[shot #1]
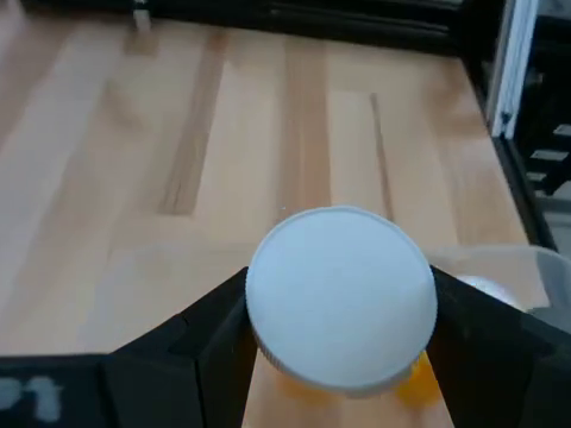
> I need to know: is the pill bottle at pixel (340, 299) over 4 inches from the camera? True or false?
False.
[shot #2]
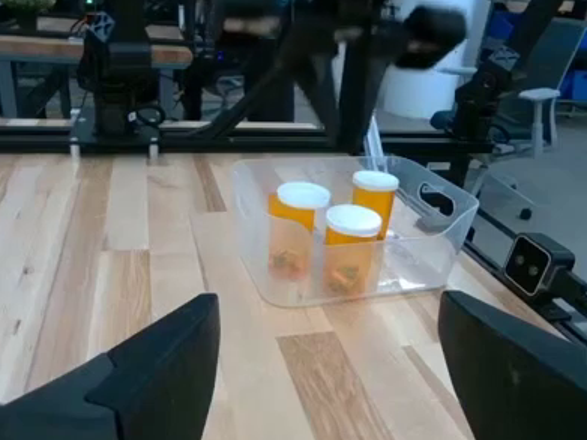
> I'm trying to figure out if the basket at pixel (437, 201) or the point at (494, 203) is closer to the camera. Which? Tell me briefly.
The basket at pixel (437, 201) is closer.
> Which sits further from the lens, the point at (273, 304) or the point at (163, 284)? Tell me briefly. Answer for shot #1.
The point at (163, 284), I'd say.
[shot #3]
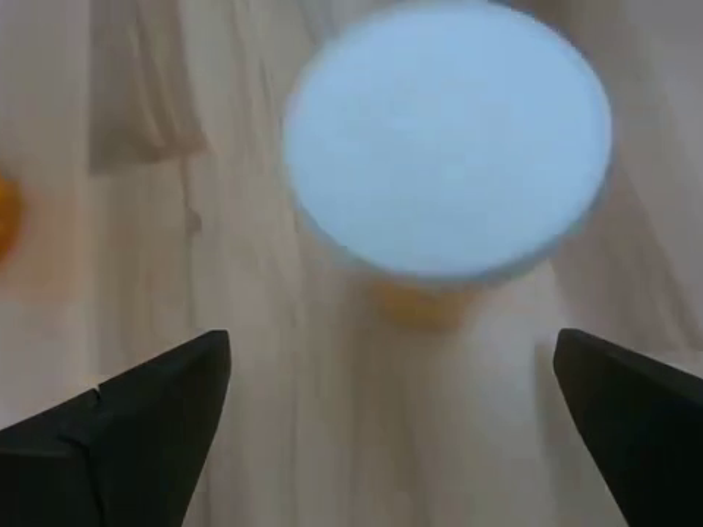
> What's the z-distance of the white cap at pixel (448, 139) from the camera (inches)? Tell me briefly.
It's 2.8 inches away.
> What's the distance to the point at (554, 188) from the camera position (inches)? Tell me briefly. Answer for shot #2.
Close to 122.3 inches.
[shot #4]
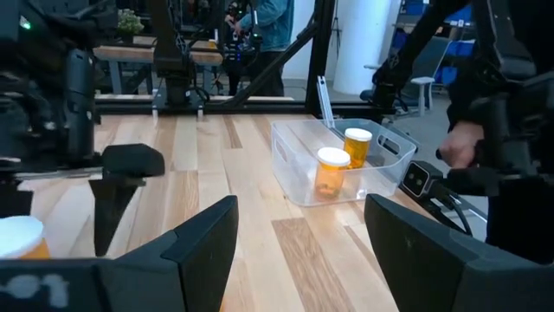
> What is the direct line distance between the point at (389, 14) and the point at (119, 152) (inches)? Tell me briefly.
Roughly 153.6 inches in a straight line.
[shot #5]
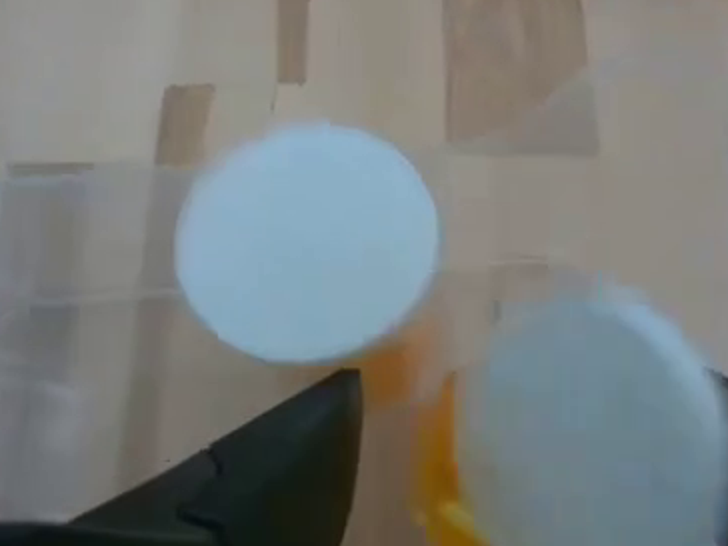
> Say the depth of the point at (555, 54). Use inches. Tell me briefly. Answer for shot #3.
It's about 2.9 inches away.
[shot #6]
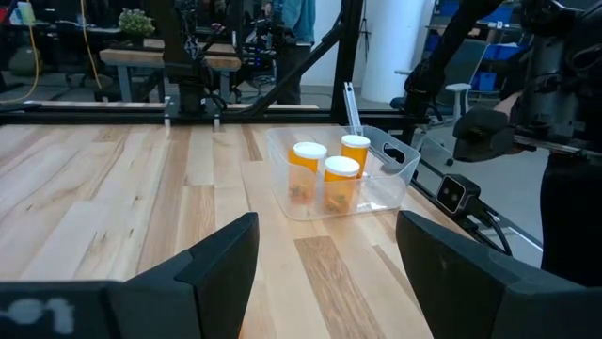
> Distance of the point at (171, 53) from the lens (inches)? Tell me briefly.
The depth is 23.5 inches.
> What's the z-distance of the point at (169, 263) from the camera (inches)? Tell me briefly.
Looks like 2.7 inches.
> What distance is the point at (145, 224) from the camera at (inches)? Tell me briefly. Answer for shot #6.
Maybe 14.4 inches.
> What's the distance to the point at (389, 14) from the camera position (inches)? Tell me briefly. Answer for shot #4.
Maybe 133.9 inches.
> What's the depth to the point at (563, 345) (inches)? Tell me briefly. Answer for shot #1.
Around 2.3 inches.
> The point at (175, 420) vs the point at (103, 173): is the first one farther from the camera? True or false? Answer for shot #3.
False.
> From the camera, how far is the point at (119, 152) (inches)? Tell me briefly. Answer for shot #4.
Its depth is about 10.1 inches.
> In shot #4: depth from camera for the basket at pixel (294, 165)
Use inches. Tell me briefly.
I'd estimate 15.4 inches.
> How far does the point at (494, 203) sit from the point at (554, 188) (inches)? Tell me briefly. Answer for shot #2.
About 24.2 inches, straight-line.
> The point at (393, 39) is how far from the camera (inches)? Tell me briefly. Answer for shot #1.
Around 14.9 inches.
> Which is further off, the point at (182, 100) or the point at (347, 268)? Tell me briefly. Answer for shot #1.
The point at (182, 100), by depth.
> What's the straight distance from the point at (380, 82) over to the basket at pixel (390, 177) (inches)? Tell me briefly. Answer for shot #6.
134.4 inches or so.
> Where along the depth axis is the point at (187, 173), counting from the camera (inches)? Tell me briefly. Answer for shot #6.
That's 19.3 inches.
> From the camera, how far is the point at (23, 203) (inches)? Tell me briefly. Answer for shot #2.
Roughly 20.9 inches from the viewpoint.
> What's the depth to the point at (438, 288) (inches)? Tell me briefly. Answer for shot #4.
2.5 inches.
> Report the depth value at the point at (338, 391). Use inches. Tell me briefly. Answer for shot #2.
Somewhere near 12.6 inches.
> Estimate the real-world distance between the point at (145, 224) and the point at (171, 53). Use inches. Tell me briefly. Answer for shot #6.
My estimate is 15.1 inches.
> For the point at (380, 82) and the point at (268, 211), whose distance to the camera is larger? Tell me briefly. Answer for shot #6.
The point at (380, 82), I'd say.
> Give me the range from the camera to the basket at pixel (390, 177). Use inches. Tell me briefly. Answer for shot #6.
16.0 inches or so.
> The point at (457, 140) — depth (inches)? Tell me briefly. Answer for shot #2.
Around 34.8 inches.
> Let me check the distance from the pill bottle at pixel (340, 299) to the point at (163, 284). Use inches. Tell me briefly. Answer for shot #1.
Somewhere around 6.4 inches.
